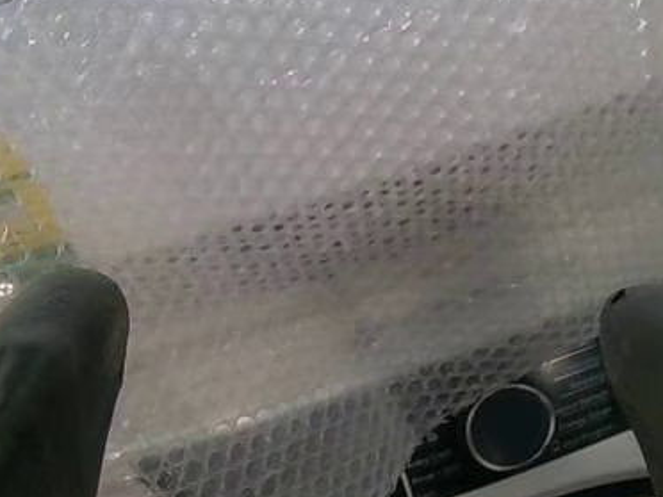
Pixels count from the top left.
camera to the bubble wrap at 314,105 distance pls
Options: 9.4in | 6.5in
Answer: 9.4in
Between the bubble wrap at 314,105 and pixel 460,483, how far is it?
Options: 4.7in | 18.2in | 9.3in
Answer: 9.3in
What depth does the camera see pixel 460,483 at?
Options: 36.1in | 15.0in | 23.3in
Answer: 15.0in
What's the distance from my viewpoint to pixel 229,253?
Options: 6.5in | 10.4in | 4.0in | 16.8in
Answer: 10.4in
Pixel 613,114 and pixel 202,118: which of them is farther from the lens?
Options: pixel 613,114 | pixel 202,118
Answer: pixel 613,114
Estimate how far from the lens pixel 654,11 is.
Options: 15.8in | 25.5in | 9.8in | 41.3in
Answer: 9.8in
what's the real distance pixel 202,118 to pixel 613,114
Options: 3.2in | 6.0in | 1.8in | 0.9in
Answer: 6.0in
Where along the depth axis is pixel 635,57, counting from the camera?
Options: 5.5in | 10.1in | 1.6in | 3.0in
Answer: 10.1in
